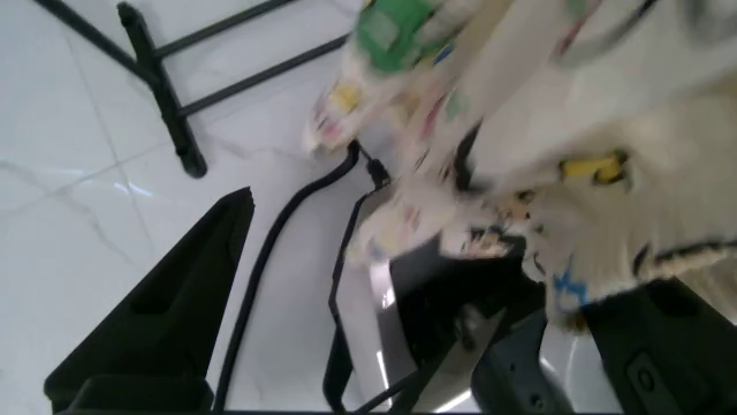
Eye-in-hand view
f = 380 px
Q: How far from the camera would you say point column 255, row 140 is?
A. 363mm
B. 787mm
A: B
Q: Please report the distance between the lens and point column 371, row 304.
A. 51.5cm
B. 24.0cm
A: A
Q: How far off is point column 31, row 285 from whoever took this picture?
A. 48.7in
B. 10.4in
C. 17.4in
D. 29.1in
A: D
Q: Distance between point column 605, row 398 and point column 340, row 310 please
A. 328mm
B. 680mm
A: A
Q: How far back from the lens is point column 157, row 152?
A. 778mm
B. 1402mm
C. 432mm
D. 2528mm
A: A
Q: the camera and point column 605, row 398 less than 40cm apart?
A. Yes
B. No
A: A
